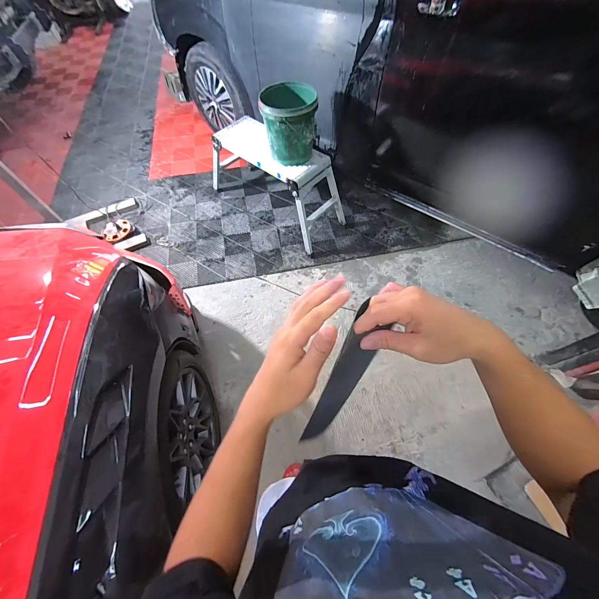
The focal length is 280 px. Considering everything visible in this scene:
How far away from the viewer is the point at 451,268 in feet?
6.131

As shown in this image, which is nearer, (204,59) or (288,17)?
(288,17)

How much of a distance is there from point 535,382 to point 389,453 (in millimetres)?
1197

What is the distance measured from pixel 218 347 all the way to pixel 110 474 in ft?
3.520

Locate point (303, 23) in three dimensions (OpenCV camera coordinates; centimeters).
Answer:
(2.3, -149.4, 150.5)

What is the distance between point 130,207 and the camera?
7.254 ft

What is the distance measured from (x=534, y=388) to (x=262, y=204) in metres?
2.188

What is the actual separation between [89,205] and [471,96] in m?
2.675

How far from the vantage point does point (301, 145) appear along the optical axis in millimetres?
1549

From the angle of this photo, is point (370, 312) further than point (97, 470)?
No

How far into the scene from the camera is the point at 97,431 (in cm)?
63.7

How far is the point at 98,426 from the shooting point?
0.643 m

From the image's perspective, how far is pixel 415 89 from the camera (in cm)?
143.5

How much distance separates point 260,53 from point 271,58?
91 millimetres

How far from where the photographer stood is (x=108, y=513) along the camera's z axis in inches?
23.19

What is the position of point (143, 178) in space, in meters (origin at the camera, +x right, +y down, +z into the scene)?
(-1.349, -1.039, 2.400)

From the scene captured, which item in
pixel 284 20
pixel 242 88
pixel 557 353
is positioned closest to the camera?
pixel 557 353

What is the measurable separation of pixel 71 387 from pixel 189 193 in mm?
2017

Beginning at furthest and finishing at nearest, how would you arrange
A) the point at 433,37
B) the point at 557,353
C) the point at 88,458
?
the point at 557,353, the point at 433,37, the point at 88,458

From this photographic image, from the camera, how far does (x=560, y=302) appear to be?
1.669 metres

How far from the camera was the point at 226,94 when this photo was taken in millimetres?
2286

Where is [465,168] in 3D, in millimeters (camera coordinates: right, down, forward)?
(994, -787, 1668)

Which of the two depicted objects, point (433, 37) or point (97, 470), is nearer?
point (97, 470)
